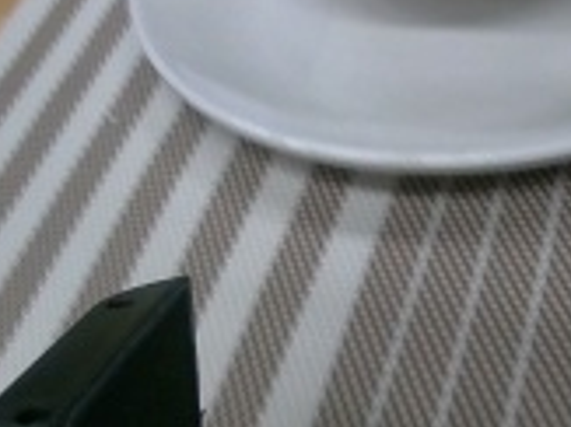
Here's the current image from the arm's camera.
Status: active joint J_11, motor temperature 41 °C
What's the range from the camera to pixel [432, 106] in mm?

approx. 190mm

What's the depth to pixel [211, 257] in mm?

approx. 184mm

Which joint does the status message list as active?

The active joint is J_11.

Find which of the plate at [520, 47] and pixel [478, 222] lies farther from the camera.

the plate at [520, 47]

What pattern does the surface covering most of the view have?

brown and white stripes

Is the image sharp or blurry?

The image is rather blurry and low in resolution.

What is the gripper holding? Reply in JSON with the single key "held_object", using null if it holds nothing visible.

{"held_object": null}

